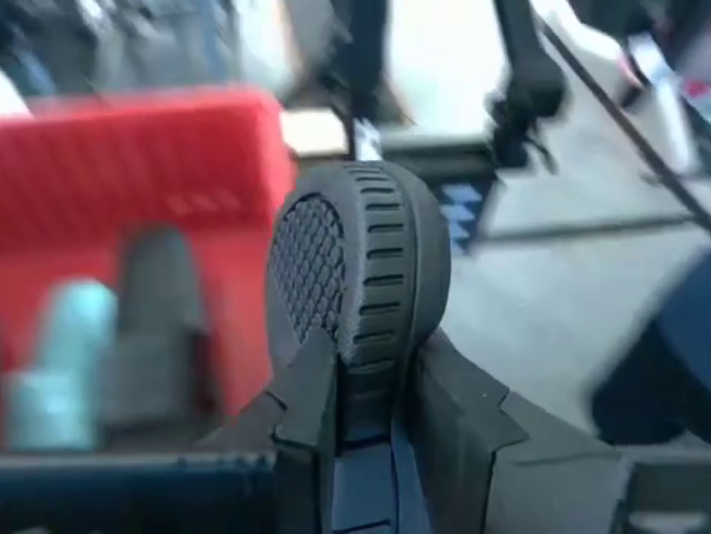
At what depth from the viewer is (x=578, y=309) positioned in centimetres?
175.1

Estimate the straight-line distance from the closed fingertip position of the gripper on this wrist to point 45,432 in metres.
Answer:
0.451

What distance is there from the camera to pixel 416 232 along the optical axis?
0.313 feet

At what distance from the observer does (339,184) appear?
4.10 inches

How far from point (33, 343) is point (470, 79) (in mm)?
2471

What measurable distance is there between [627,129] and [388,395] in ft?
9.279

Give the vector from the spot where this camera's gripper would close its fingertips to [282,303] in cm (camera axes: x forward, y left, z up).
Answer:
(2.0, 2.5, 1.0)

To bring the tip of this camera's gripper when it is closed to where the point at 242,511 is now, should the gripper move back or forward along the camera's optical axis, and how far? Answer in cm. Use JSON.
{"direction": "back", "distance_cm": 7.4}

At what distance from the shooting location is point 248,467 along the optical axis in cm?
3.4

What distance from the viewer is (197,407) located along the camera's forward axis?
417 millimetres

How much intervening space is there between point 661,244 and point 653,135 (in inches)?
30.28

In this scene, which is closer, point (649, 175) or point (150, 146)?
point (150, 146)

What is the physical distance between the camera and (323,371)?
0.268 ft

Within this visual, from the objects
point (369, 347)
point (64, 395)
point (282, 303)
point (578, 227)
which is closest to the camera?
point (369, 347)

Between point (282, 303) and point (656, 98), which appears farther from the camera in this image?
point (656, 98)

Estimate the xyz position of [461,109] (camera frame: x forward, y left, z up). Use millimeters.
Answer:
(2366, -514, 768)

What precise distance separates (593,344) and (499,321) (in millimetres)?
317

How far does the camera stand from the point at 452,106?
2370mm

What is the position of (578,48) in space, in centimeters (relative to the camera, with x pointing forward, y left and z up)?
(292.2, -133.2, 130.8)

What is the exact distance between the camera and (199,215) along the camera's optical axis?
0.637 meters

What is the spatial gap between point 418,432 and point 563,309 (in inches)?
71.56

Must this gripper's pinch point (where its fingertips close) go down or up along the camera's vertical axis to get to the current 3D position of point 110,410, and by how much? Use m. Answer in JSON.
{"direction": "down", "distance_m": 0.105}

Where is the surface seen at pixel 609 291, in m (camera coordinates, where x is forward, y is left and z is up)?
(1.816, -0.942, -0.092)

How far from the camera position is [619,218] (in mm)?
2061

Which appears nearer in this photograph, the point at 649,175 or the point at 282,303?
the point at 282,303

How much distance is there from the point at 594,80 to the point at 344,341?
3.124 m

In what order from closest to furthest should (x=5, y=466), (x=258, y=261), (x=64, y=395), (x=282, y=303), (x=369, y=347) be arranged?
(x=5, y=466), (x=369, y=347), (x=282, y=303), (x=64, y=395), (x=258, y=261)
